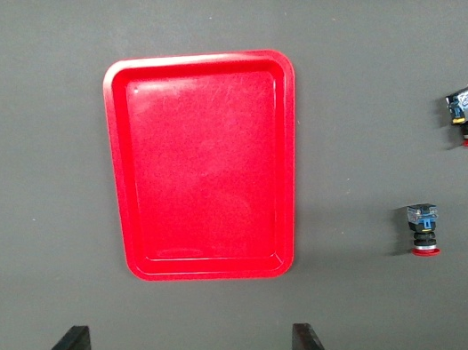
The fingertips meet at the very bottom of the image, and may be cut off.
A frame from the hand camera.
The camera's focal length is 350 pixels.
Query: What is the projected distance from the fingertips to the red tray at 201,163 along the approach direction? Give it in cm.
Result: About 37.5 cm.
